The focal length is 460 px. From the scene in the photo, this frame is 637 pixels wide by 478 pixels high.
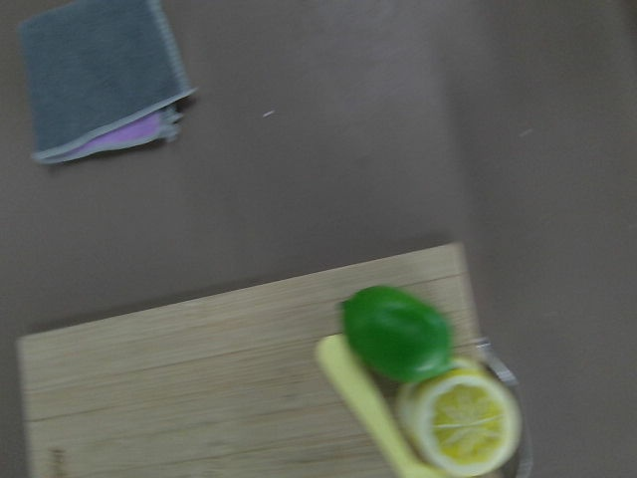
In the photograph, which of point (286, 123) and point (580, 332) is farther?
point (286, 123)

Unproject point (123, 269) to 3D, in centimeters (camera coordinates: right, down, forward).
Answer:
(-15.4, 2.5, 36.3)

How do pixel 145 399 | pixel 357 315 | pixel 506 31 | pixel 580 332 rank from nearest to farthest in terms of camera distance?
pixel 357 315
pixel 580 332
pixel 506 31
pixel 145 399

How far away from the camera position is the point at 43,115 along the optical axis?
14.79 inches

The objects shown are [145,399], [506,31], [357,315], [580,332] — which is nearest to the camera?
[357,315]

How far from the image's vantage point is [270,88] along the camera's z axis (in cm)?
34.3

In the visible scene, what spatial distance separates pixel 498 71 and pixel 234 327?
256mm

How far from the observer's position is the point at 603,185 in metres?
0.297

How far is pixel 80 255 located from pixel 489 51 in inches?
13.55

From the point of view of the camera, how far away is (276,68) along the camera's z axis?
1.126ft

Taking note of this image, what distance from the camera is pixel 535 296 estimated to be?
300mm

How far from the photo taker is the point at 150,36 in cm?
36.5

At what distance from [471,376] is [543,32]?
23.3 centimetres

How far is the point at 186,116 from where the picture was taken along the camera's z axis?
1.165 ft

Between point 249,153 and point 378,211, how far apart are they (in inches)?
4.16

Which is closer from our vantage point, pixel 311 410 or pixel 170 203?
pixel 311 410

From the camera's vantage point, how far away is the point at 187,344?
0.336 meters

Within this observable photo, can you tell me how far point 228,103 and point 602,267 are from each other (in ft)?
0.929

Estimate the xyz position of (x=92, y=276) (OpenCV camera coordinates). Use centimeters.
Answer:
(-18.2, 3.1, 36.7)

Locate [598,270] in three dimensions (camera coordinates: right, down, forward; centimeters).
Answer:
(17.9, 2.1, 29.4)

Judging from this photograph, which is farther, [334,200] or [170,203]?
[170,203]

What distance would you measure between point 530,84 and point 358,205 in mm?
141

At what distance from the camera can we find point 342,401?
12.30 inches
